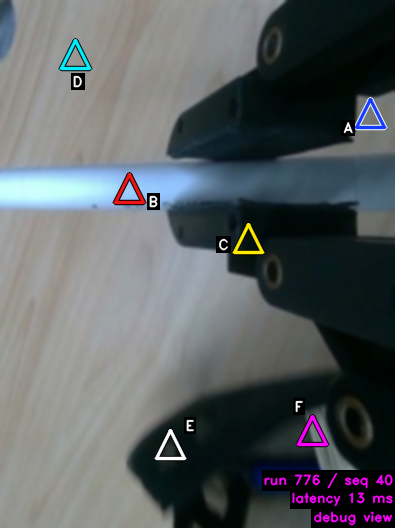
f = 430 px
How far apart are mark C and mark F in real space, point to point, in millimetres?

Roughly 139 mm

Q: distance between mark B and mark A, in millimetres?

Roughly 116 mm

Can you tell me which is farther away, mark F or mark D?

Mark D

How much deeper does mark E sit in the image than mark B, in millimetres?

Roughly 63 mm

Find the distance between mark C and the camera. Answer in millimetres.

Roughly 76 mm

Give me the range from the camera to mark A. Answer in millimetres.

Roughly 168 mm

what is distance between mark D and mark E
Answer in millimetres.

Roughly 202 mm

